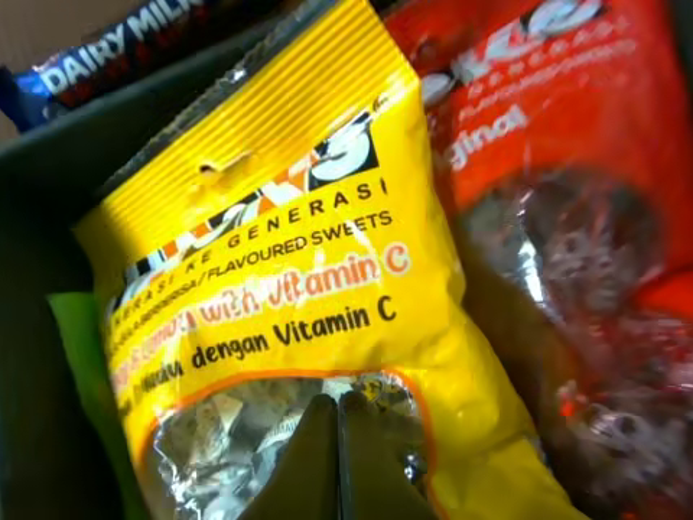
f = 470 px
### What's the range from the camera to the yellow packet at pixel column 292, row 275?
0.099 m or so.

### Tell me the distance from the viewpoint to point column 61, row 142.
0.112 m from the camera.

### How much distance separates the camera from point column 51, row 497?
0.096 m or so.

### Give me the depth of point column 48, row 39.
It's about 0.229 m away.

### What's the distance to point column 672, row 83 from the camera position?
About 0.105 m.

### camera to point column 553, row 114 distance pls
0.102 m.

